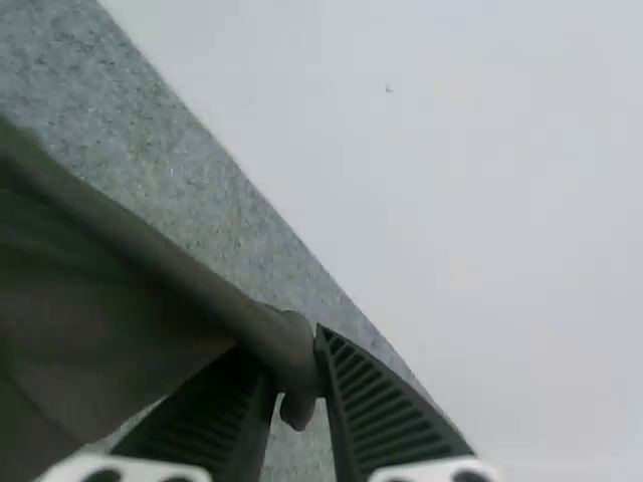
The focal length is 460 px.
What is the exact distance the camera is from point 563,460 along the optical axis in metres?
0.421

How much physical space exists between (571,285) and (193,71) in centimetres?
27.7

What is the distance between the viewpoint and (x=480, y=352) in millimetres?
368

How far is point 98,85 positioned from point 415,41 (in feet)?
0.590

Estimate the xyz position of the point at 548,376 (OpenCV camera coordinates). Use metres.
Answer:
(0.179, 0.108, 0.356)

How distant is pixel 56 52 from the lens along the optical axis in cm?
25.1

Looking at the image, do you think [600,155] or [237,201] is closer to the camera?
[600,155]

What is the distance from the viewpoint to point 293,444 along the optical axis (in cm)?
31.6

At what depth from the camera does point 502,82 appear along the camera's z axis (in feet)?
0.736

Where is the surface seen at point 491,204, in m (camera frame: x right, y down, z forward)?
(0.103, -0.020, 0.269)

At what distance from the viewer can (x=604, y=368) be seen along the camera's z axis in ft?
1.077

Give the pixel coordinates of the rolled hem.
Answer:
(152, 260)

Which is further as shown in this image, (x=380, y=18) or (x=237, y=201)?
(x=237, y=201)

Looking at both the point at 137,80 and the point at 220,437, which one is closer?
the point at 220,437

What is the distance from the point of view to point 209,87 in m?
0.299

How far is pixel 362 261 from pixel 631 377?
20.8cm

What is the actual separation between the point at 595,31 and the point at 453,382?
30.6cm

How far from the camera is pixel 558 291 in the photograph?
296mm
